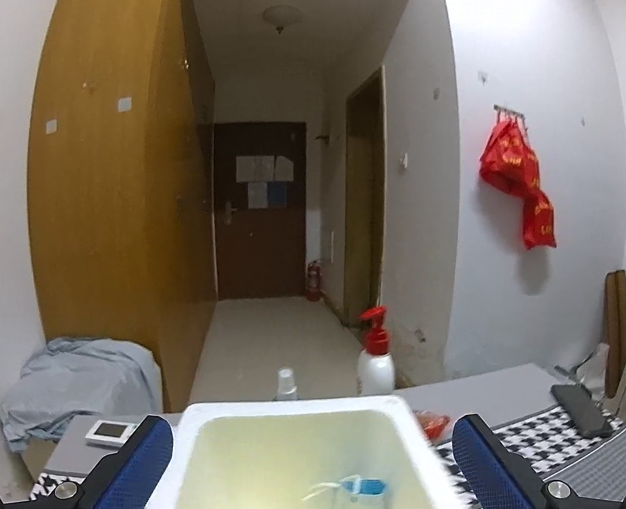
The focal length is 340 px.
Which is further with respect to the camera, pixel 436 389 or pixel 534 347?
pixel 534 347

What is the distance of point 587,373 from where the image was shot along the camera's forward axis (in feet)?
4.76

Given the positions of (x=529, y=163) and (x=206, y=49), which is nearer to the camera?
(x=529, y=163)

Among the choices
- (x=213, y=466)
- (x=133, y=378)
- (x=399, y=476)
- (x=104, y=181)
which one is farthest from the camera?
(x=104, y=181)

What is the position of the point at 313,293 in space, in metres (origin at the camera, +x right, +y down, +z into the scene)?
(0.006, 0.443, 3.809)

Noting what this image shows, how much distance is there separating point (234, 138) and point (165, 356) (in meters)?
2.89

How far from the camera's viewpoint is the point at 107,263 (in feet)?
3.93

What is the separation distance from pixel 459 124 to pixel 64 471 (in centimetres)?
162.9

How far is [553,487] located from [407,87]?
2007 mm

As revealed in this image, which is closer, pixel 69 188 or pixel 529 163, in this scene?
pixel 69 188

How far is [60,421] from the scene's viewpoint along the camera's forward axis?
74.2cm

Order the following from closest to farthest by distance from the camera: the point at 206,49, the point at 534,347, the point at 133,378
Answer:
1. the point at 133,378
2. the point at 534,347
3. the point at 206,49

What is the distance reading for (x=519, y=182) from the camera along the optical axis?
4.185 feet

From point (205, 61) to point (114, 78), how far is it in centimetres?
189.2

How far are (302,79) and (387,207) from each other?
2464 millimetres

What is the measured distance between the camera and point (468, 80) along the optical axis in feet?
4.18

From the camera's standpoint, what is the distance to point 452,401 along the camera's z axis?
0.50 m

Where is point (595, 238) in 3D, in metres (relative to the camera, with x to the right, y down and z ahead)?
(1.719, -0.202, 1.552)

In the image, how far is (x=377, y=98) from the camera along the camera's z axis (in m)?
2.21

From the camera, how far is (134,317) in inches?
49.19

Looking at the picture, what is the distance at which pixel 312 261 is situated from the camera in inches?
156.05

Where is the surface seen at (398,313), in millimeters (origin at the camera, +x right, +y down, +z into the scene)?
(506, 338, 1944)

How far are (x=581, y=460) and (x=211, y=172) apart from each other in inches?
151.24
